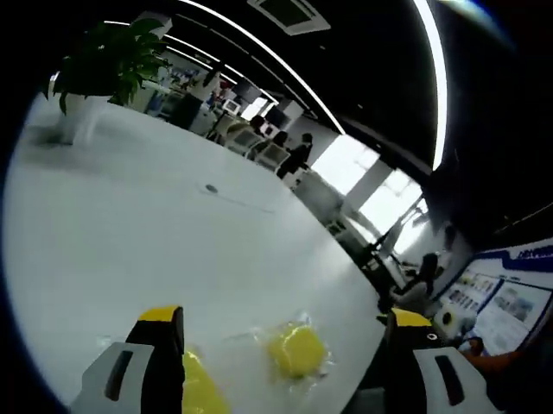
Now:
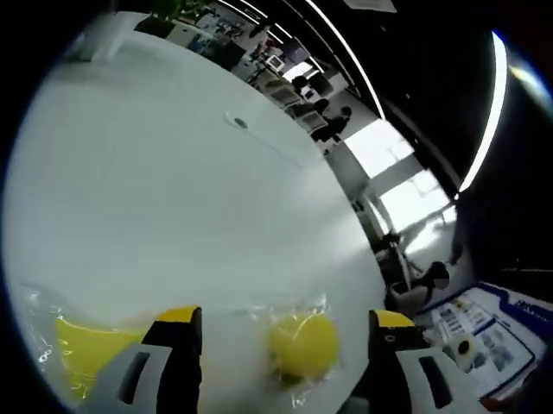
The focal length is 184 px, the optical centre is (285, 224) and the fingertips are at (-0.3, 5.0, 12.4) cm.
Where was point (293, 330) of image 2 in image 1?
[282, 342]
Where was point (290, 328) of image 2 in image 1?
[280, 340]
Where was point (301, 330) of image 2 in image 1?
[289, 341]
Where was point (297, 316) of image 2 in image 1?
[287, 330]
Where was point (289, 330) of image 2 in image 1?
[279, 342]
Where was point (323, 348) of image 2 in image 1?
[310, 350]
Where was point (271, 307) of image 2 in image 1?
[266, 328]
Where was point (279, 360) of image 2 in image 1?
[277, 366]
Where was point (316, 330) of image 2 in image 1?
[302, 339]
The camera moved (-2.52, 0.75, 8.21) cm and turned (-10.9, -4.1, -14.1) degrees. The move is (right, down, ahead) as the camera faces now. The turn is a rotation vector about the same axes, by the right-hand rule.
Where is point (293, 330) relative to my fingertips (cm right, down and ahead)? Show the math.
In image 1: (282, 342)
Lens distortion: too large to triangulate
Estimated depth ≈ 15.7 cm
Right of the camera ≈ 0.7 cm
Down from the camera ≈ 10.3 cm
From the fingertips = (right, down, depth) − fingertips = (0.7, 10.3, 15.7) − (-0.3, 5.0, 12.4) = (1.0, 5.3, 3.3) cm
Between the fingers? no
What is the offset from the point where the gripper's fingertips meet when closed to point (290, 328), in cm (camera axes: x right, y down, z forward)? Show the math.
In image 1: (280, 340)
Lens distortion: too large to triangulate
Estimated depth ≈ 15.9 cm
Right of the camera ≈ 0.5 cm
Down from the camera ≈ 10.1 cm
From the fingertips = (right, down, depth) − fingertips = (0.5, 10.1, 15.9) − (-0.3, 5.0, 12.4) = (0.8, 5.1, 3.5) cm
Between the fingers? no
